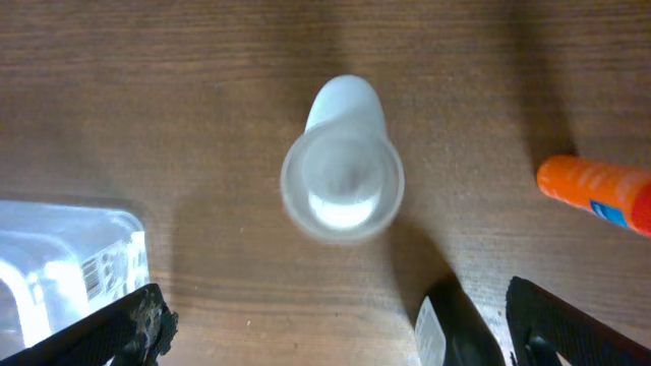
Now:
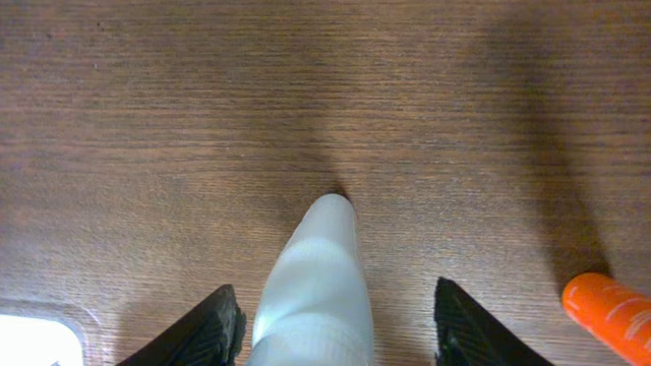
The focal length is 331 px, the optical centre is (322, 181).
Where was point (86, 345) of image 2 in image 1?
[147, 232]
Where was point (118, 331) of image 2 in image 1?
[172, 220]
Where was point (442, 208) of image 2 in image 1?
[440, 105]
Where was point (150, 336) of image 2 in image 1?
[197, 222]
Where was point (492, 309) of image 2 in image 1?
[480, 191]
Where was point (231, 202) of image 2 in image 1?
[264, 106]
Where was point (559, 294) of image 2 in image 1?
[535, 174]
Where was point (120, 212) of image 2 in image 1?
[171, 118]
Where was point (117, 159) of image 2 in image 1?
[167, 72]
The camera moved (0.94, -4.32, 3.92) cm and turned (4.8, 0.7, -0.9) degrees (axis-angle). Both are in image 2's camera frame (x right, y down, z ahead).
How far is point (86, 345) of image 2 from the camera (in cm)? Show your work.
Same point in image 1: (147, 232)
Lens distortion: small
Without the rotation = (147, 232) rotated by (-4.8, -0.7, 0.9) degrees = (138, 258)
Parallax in y = 258 - 345 = -87 px
Pixels from centre = 258 - 181 = 77 px
Depth = (focal length · move down - pixels from centre · move ahead) / parallax = (331 · (-4.32) - 77 · 3.92) / (-87) = (-1429.92 - 301.84) / (-87) = -1731.76 / (-87) = 19.9 cm
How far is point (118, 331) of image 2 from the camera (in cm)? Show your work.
Same point in image 1: (172, 220)
Lens distortion: small
Without the rotation = (172, 220) rotated by (-4.8, -0.7, 0.9) degrees = (164, 246)
Parallax in y = 246 - 331 = -85 px
Pixels from centre = 246 - 181 = 65 px
Depth = (focal length · move down - pixels from centre · move ahead) / parallax = (331 · (-4.32) - 65 · 3.92) / (-85) = (-1429.92 - 254.8) / (-85) = -1684.72 / (-85) = 19.8 cm
